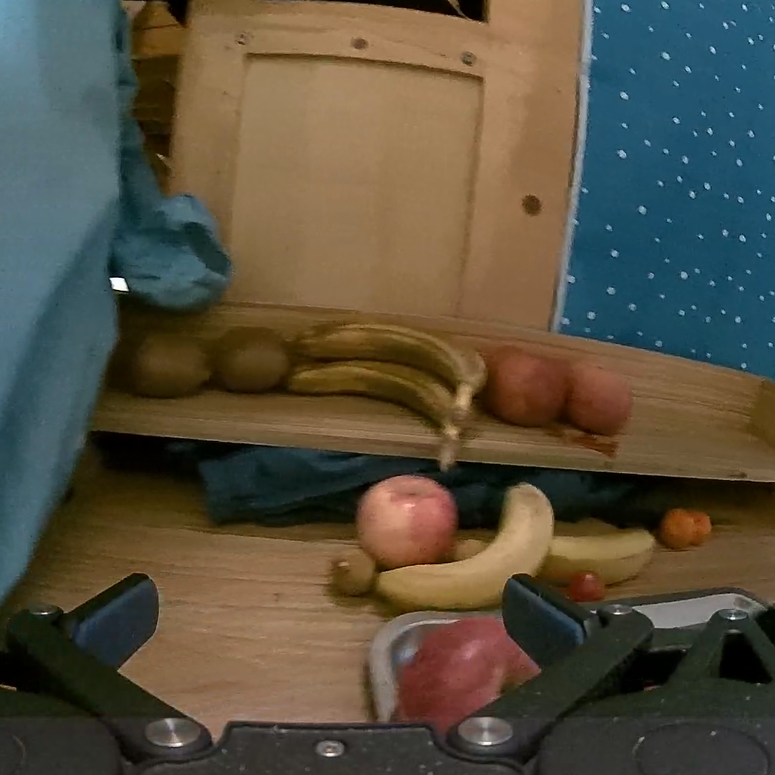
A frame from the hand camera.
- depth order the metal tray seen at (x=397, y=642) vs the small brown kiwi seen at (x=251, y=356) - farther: The small brown kiwi.
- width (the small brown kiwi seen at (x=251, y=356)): 2.3 inches.
